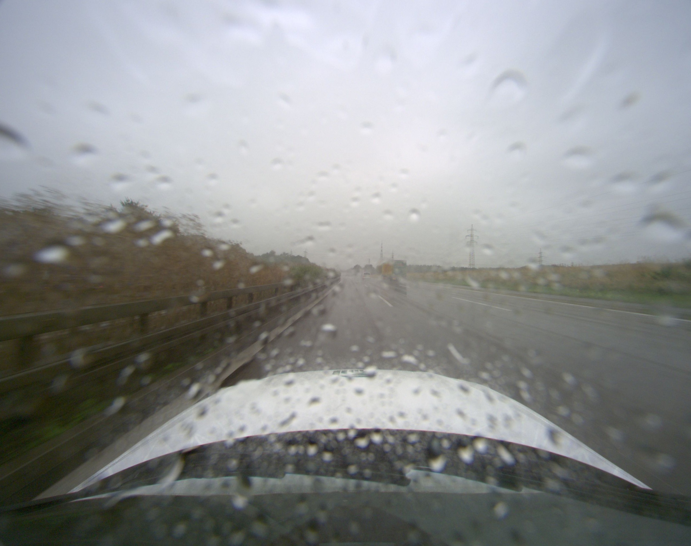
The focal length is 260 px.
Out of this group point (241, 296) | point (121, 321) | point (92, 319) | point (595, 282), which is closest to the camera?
point (92, 319)

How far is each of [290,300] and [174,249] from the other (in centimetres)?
801

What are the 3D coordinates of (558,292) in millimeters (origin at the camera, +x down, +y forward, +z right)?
(1439, 17665, 14243)

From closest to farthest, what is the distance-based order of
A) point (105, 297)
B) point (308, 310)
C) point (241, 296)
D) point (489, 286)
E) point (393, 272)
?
point (105, 297) → point (241, 296) → point (308, 310) → point (489, 286) → point (393, 272)

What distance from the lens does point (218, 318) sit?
5065mm

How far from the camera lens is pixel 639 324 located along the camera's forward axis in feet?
23.3

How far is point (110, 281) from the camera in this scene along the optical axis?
12.2ft

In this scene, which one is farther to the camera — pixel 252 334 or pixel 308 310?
pixel 308 310

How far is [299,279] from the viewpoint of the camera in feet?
47.4

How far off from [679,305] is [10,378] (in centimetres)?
1938

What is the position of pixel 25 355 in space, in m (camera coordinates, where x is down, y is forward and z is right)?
(0.79, 2.46, -3.10)

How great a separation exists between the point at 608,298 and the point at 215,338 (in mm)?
19286

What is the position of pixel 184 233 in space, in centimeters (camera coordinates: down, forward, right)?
(-83, 570, -365)

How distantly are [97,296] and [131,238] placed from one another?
870mm

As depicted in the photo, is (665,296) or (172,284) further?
(665,296)

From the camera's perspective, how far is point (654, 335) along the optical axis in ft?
19.6

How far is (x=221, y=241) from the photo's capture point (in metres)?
8.11

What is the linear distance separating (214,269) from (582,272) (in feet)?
91.5

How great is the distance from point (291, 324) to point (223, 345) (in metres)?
2.97

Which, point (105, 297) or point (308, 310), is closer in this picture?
point (105, 297)

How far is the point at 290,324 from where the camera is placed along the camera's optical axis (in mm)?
7823

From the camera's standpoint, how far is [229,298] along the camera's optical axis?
21.8ft

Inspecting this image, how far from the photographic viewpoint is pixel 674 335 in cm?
586
